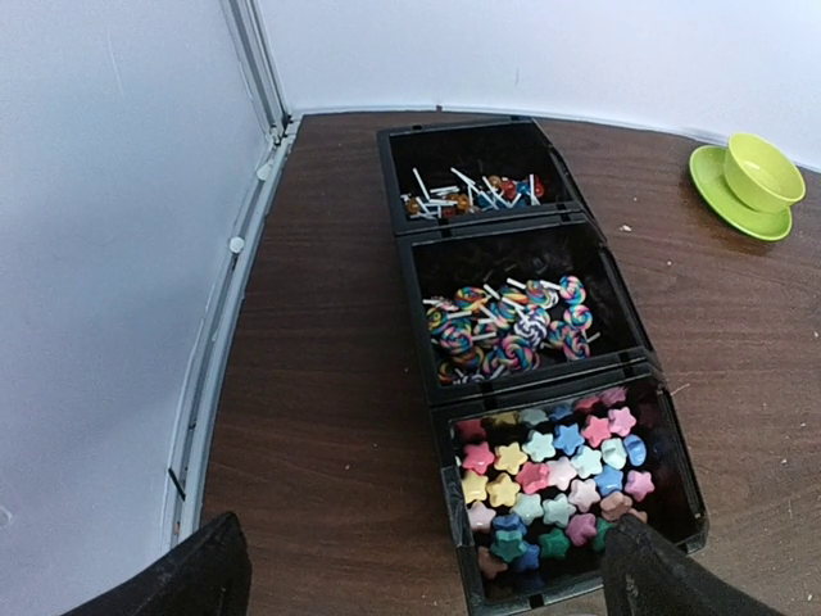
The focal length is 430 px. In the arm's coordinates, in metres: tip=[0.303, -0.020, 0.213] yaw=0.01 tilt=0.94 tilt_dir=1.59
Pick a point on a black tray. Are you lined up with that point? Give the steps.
Black tray: pixel (506, 146)
Going straight down, the gripper lands at: (430, 544)
Gap right in the image ≈ 0.071 m
Gap up in the image ≈ 0.327 m
Image right, in the arm's axes = (cos(yaw), sin(yaw)) = (cos(0.01), sin(0.01)) = (1.000, 0.010)
Image up, in the arm's axes = (-sin(yaw), cos(yaw)) = (-0.010, 1.000)
Move = gap right × image right + gap up × image up = 0.071 × (1.000, 0.010) + 0.327 × (-0.010, 1.000) = (0.068, 0.328) m
New position = tip + move = (0.303, -0.020) + (0.068, 0.328) = (0.371, 0.308) m
Distance to move = √(0.068² + 0.328²) = 0.335 m
Lined up (within 0.02 m)? 0.335 ≥ 0.02, so no
